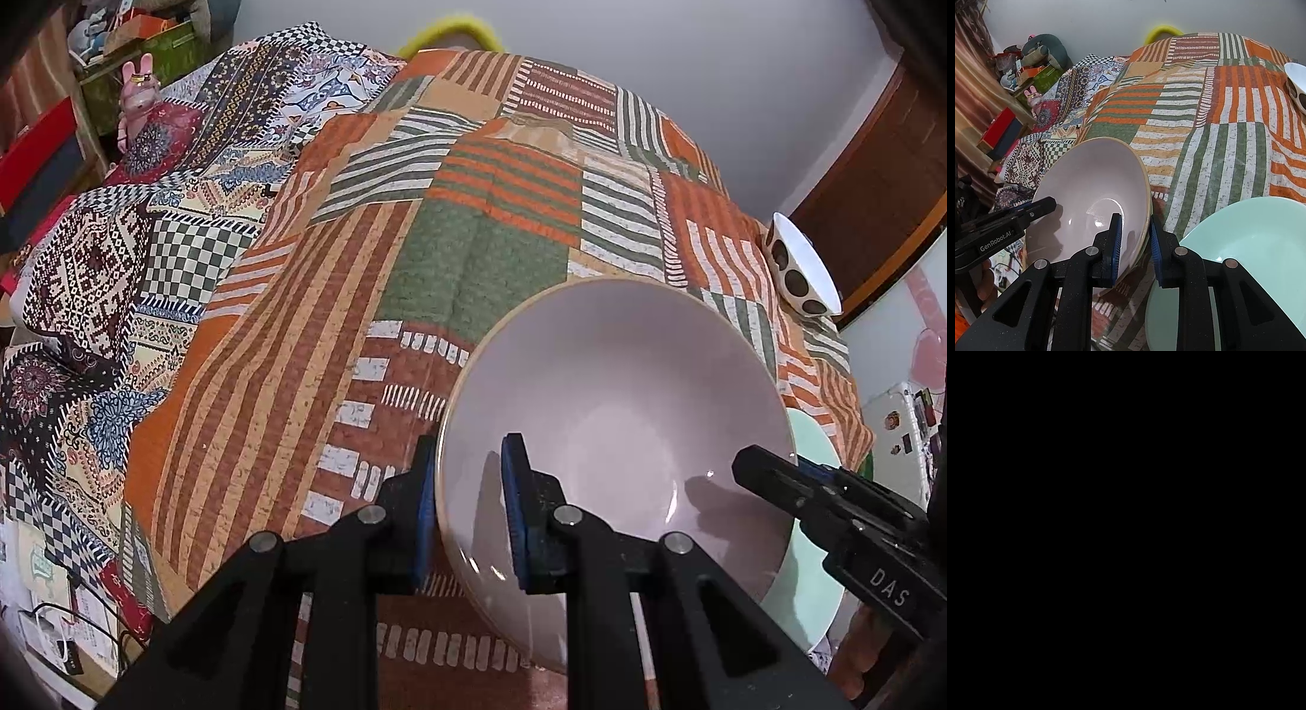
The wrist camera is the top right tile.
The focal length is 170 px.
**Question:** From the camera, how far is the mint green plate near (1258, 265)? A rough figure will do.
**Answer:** roughly 10 cm

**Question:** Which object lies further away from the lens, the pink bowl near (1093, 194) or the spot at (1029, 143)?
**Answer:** the spot at (1029, 143)

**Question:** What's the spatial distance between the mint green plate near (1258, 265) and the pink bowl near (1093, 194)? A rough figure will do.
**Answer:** roughly 18 cm

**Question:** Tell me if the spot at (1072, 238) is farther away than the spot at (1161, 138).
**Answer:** no

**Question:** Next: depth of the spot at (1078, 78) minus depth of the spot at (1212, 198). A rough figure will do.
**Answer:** roughly 60 cm

